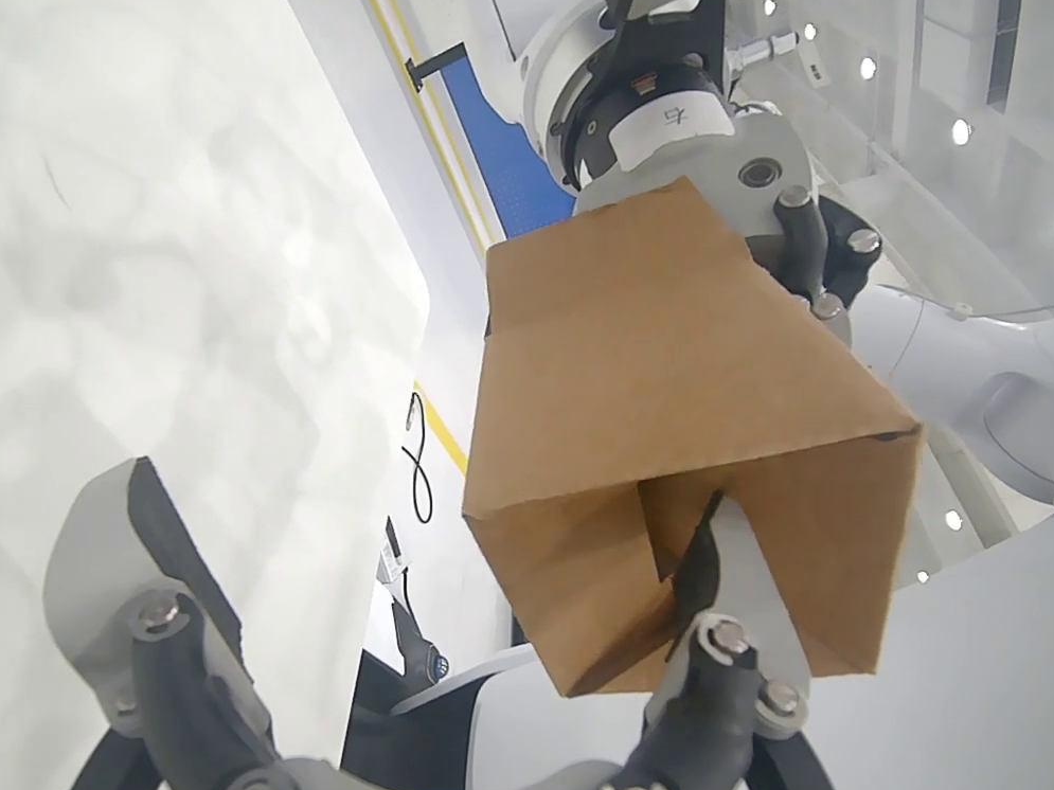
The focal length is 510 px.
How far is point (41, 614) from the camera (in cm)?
18.0
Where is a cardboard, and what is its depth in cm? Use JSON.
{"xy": [648, 371], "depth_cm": 10.8}
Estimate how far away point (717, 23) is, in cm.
16.0
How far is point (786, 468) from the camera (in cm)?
9.8
